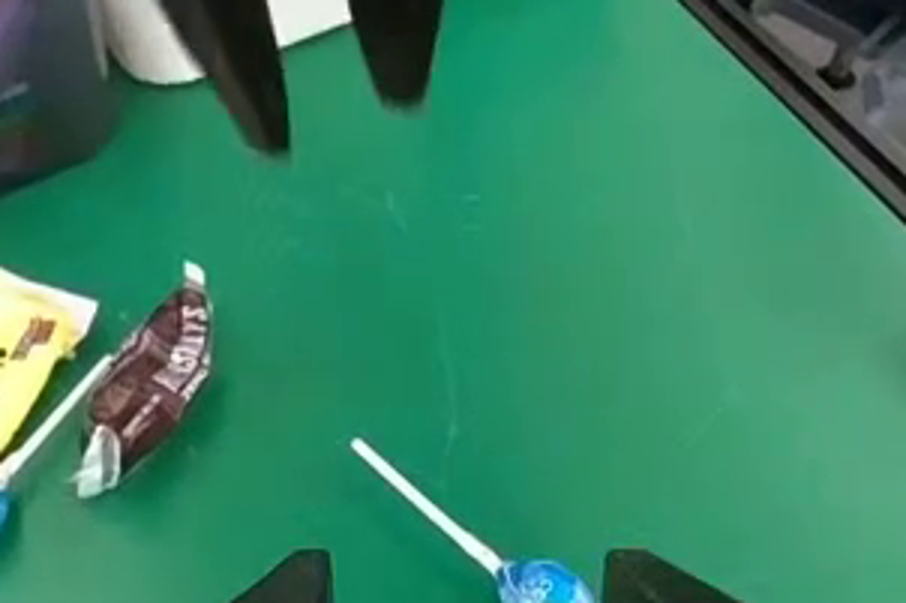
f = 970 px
Q1. I need the width of the dark brown candy bar at (x=145, y=391). Reply in plain English.
A1. 23 mm or so.

Q2. Quick question, how long is the dark brown candy bar at (x=145, y=391)? Reply in plain English.
A2. Best guess, 66 mm.

